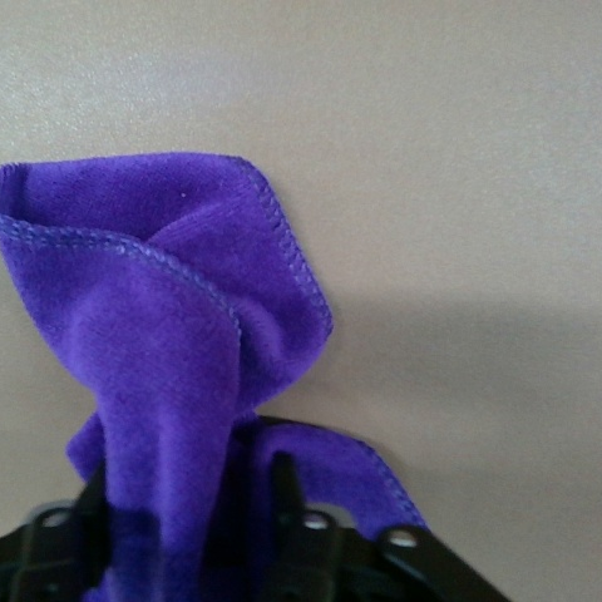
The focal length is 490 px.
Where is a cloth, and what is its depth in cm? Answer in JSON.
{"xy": [159, 270], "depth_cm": 12.7}
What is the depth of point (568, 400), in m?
0.162
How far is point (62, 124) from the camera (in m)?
0.155
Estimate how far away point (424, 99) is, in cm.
14.9
